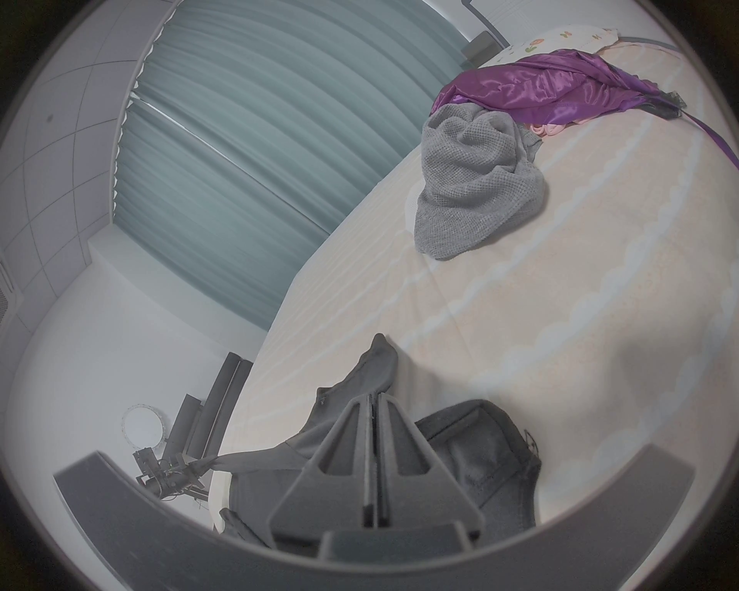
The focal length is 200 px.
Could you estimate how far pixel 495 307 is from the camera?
0.476 feet

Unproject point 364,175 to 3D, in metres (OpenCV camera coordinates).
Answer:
(-0.029, -0.808, 1.217)

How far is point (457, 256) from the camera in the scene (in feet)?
0.699

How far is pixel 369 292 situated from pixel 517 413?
26.9 centimetres

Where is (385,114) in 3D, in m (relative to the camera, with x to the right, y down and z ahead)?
(0.101, -1.114, 0.959)

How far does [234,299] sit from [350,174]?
184.5 centimetres

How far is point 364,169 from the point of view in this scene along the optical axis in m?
1.191

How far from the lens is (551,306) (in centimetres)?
10.7

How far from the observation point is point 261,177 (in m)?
1.203

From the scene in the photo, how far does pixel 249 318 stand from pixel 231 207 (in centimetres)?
139.3

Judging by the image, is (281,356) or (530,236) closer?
(530,236)

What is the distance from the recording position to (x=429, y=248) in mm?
231

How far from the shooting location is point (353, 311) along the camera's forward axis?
13.55 inches

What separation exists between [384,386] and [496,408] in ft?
0.334

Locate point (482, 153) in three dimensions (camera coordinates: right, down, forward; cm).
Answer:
(11.8, -14.7, 16.1)

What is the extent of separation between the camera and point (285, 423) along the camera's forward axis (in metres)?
0.300

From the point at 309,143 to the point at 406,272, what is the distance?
1.325 metres

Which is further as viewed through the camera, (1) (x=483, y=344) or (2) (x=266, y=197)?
(2) (x=266, y=197)

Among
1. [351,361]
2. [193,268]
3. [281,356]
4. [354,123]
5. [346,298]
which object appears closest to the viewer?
[351,361]

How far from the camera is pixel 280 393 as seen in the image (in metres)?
0.391

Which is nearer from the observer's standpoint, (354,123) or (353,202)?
(354,123)

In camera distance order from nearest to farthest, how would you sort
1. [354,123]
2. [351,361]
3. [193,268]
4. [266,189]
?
1. [351,361]
2. [354,123]
3. [266,189]
4. [193,268]

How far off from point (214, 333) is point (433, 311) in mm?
2554
